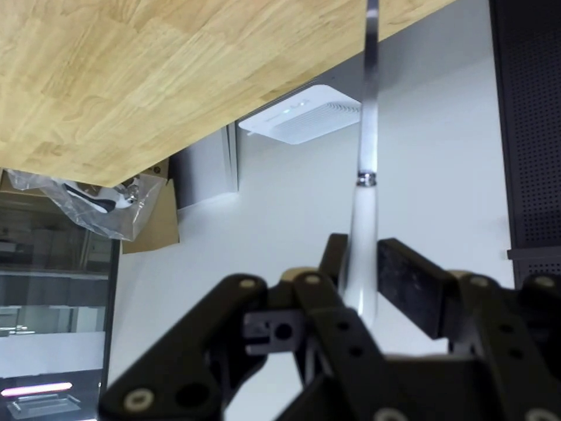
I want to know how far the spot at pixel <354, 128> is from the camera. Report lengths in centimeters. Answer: Looks like 126.7 cm.
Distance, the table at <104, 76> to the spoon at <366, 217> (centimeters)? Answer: That's roughly 56.5 cm.
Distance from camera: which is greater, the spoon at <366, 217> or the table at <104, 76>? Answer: The table is the more distant one.
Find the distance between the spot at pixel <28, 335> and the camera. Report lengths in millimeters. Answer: The depth is 2318 mm.
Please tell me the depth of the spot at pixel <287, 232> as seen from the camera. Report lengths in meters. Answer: Looks like 1.447 m.
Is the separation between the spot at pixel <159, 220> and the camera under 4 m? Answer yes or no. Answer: yes
